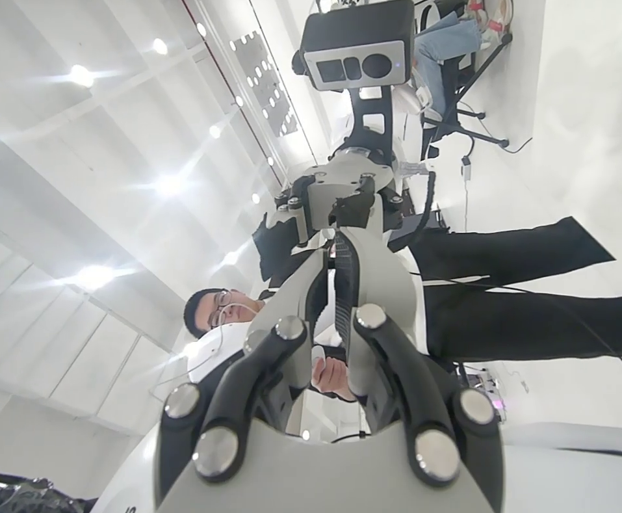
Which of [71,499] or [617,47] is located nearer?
[617,47]

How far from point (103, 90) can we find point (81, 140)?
2.877 feet

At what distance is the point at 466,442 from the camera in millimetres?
61

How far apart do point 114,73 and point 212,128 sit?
5.315ft

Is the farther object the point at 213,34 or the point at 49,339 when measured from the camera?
the point at 213,34

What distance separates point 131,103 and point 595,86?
5.653 meters

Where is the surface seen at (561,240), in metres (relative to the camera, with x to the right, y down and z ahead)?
(0.633, -0.040, 0.687)

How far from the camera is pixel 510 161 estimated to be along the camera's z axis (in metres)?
2.033

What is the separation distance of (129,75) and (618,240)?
595.1 cm

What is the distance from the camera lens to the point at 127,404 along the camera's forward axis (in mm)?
4308

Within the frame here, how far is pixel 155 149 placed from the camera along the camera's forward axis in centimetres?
474.7

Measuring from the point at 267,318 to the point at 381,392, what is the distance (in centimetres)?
4.1

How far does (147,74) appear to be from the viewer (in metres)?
4.731

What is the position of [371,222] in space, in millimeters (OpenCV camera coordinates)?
(43, -24, 198)

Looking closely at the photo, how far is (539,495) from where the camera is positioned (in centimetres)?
26.6

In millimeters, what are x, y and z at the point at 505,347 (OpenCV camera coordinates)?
(449, 209, 643)

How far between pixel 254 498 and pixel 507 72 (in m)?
2.452

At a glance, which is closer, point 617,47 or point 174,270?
point 617,47

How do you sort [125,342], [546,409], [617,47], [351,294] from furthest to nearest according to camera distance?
[125,342], [546,409], [617,47], [351,294]

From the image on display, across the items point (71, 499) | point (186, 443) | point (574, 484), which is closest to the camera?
point (186, 443)

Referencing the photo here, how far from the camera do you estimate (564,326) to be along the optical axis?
0.620 meters

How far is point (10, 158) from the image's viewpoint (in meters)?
3.566

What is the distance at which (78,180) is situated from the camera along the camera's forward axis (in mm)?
3970
